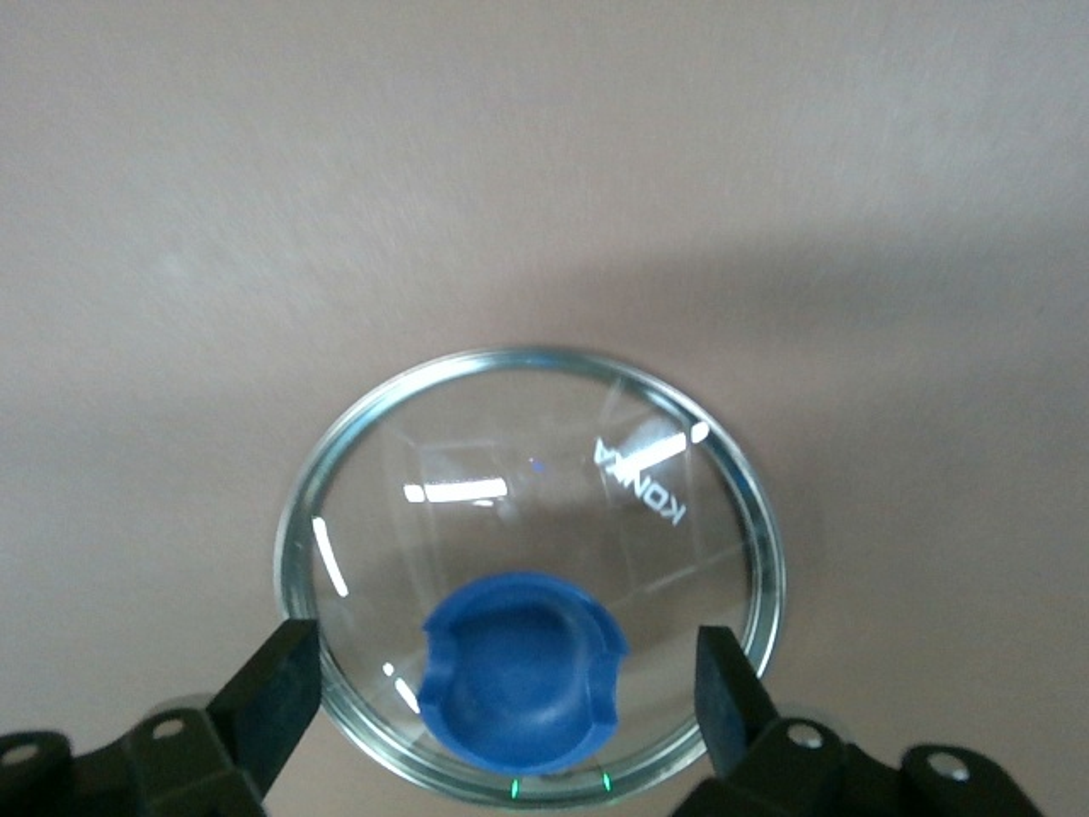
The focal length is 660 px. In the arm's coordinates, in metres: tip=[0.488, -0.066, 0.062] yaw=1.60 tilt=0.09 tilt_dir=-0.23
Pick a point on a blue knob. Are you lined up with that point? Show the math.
Blue knob: pixel (519, 666)
Going straight down, the gripper lands at: (512, 640)
Gap right in the picture ≈ 0.002 m
Gap up in the picture ≈ -0.007 m
Picture right, in the arm's axes = (cos(yaw), sin(yaw)) = (cos(1.60), sin(1.60)) = (-0.029, 1.000)
Picture up, in the arm's axes = (-sin(yaw), cos(yaw)) = (-1.000, -0.029)
Move = gap right × picture right + gap up × picture up = 0.002 × (-0.029, 1.000) + (-0.007) × (-1.000, -0.029) = (0.007, 0.002) m
Goal = tip + move = (0.488, -0.066) + (0.007, 0.002) = (0.495, -0.064) m
Distance to move = √(0.007² + 0.002²) = 0.007 m
Lined up (within 0.02 m)? 0.007 < 0.02, so yes
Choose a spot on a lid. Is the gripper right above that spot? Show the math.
Lid: pixel (530, 494)
Going straight down, the gripper lands at: (512, 640)
Gap right in the picture ≈ 0.003 m
Gap up in the picture ≈ 0.026 m
Picture right, in the arm's axes = (cos(yaw), sin(yaw)) = (cos(1.60), sin(1.60)) = (-0.029, 1.000)
Picture up, in the arm's axes = (-sin(yaw), cos(yaw)) = (-1.000, -0.029)
Move = gap right × picture right + gap up × picture up = 0.003 × (-0.029, 1.000) + 0.026 × (-1.000, -0.029) = (-0.026, 0.002) m
Goal = tip + move = (0.488, -0.066) + (-0.026, 0.002) = (0.462, -0.064) m
Distance to move = √((-0.026)² + 0.002²) = 0.026 m
Lined up (within 0.02 m)? 0.026 ≥ 0.02, so no
